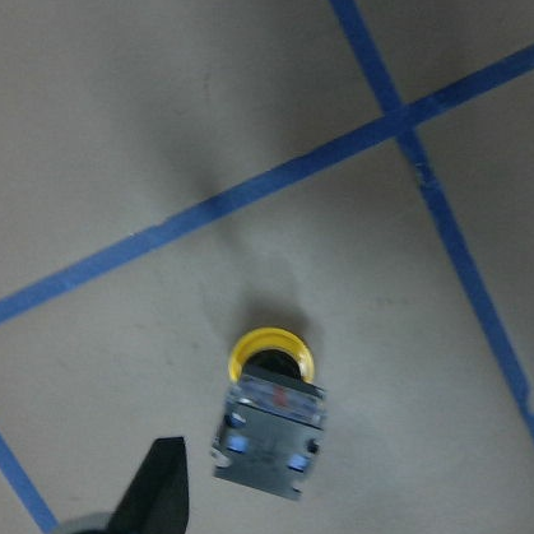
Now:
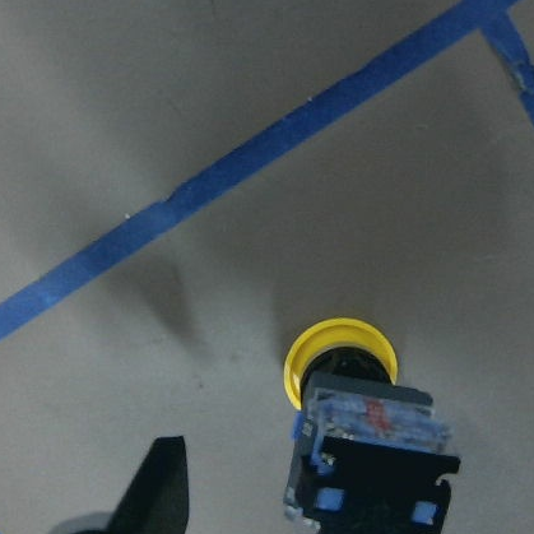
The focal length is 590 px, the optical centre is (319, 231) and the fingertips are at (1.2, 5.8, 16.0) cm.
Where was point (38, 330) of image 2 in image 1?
[58, 306]
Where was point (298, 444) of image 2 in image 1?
[224, 407]
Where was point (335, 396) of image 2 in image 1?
[254, 381]
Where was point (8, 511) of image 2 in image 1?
[22, 435]
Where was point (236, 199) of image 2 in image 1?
[209, 232]
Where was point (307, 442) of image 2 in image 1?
[230, 406]
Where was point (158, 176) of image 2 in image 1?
[155, 208]
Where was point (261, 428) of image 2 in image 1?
[213, 402]
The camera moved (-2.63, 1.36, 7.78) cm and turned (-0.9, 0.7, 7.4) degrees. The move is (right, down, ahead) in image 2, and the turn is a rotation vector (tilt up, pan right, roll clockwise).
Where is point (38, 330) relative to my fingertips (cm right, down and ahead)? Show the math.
Match in image 1: (58, 306)
Lens distortion: small
Corrected for the turn = (58, 306) rotated by (0.9, -0.7, -7.4) degrees = (61, 331)
Disparity in x = 61 - 38 = 23 px
Pixels from centre = 61 - 319 = -258 px
Depth = (focal length * move right - pixels from centre * move ahead) / disparity = (590 * (-2.63) - (-258) * 7.78) / 23 = (-1551.7 - (-2007.24)) / 23 = 455.54 / 23 = 19.8 cm
Right of the camera = (x - centre x) * depth / focal length = (38 - 319) * 19.8 / 590 = -9.4 cm
Down from the camera = (y - centre y) * depth / focal length = (330 - 231) * 19.8 / 590 = 3.3 cm
Offset = (right, down, depth) - fingertips = (-9.4, 3.3, 19.8) - (1.2, 5.8, 16.0) = (-10.6, -2.5, 3.8) cm
Between the fingers? no
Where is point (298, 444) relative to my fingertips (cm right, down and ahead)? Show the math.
Match in image 1: (224, 407)
Lens distortion: small
Corrected for the turn = (224, 407) rotated by (0.9, -0.7, -7.4) degrees = (240, 408)
Disparity in x = 240 - 298 = -58 px
Pixels from centre = 240 - 319 = -79 px
Depth = (focal length * move right - pixels from centre * move ahead) / disparity = (590 * (-2.63) - (-79) * 7.78) / (-58) = (-1551.7 - (-614.62)) / (-58) = -937.08 / (-58) = 16.2 cm
Right of the camera = (x - centre x) * depth / focal length = (298 - 319) * 16.2 / 590 = -0.6 cm
Down from the camera = (y - centre y) * depth / focal length = (444 - 231) * 16.2 / 590 = 5.8 cm
Offset = (right, down, depth) - fingertips = (-0.6, 5.8, 16.2) - (1.2, 5.8, 16.0) = (-1.8, 0.0, 0.2) cm
Between the fingers? yes
